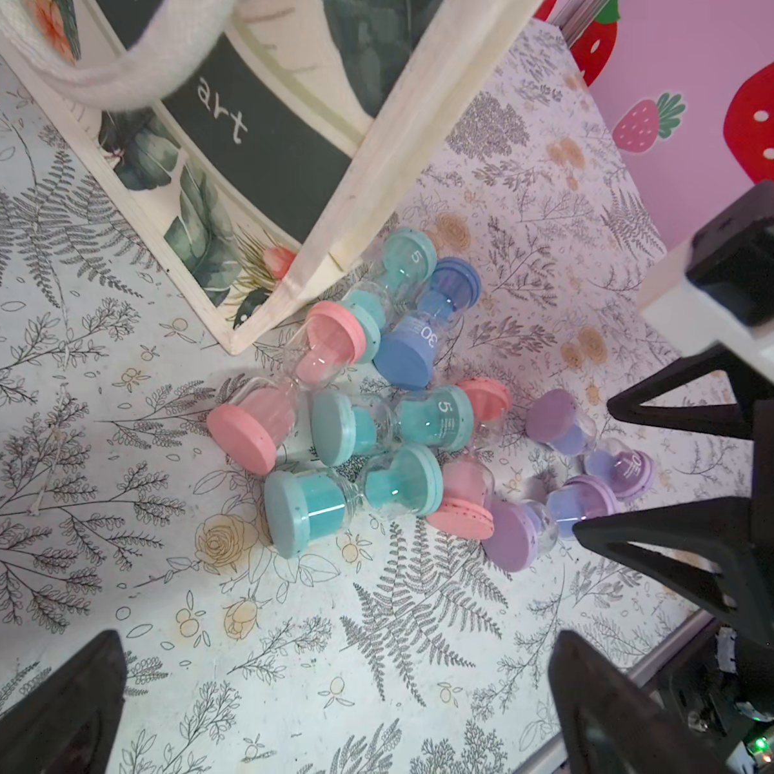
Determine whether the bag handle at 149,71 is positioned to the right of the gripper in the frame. no
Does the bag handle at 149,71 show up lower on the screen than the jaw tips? No.
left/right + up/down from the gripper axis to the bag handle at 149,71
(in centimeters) Go 6.1cm to the left and 11.3cm up.
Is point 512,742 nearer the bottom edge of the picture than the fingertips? Yes.
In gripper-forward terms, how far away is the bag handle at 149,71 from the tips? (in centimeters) About 10.3cm, forward only.
